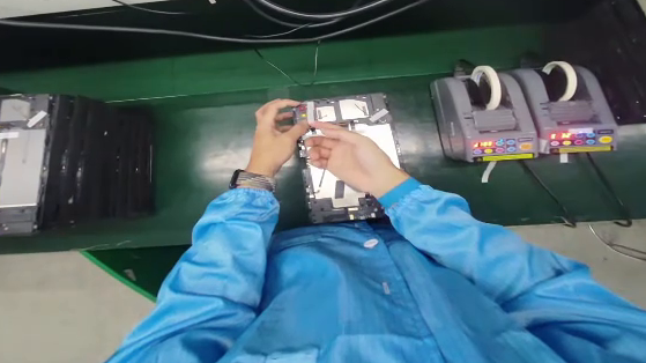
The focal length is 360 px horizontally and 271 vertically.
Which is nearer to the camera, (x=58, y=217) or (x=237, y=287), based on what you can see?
(x=237, y=287)

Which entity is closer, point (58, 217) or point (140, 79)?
point (58, 217)

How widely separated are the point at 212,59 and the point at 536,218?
74.3 centimetres

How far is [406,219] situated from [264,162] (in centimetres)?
20.8

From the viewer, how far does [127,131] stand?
0.648 metres

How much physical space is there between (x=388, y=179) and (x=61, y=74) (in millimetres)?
690

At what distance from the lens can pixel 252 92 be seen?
0.721 m

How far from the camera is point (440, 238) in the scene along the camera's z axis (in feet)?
1.406

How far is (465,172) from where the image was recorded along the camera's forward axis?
69.4 centimetres

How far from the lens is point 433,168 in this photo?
0.700m

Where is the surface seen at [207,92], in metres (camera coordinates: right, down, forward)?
(-0.243, -0.242, 0.720)

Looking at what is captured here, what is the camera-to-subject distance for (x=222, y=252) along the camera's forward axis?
45.1 cm

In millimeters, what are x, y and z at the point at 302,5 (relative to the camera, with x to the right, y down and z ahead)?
(-19, -223, 308)

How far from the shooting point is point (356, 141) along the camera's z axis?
1.549ft

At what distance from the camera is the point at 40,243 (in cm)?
61.7

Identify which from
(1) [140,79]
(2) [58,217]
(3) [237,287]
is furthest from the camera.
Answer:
(1) [140,79]

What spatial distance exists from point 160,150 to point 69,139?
0.227 meters

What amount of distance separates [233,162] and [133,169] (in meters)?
0.184

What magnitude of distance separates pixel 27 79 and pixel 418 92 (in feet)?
2.477

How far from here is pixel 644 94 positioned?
0.512 m

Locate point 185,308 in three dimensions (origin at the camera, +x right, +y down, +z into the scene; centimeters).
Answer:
(-13.8, 16.1, 41.8)

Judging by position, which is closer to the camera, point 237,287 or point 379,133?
point 237,287

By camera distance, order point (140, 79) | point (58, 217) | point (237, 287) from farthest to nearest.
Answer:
point (140, 79)
point (58, 217)
point (237, 287)
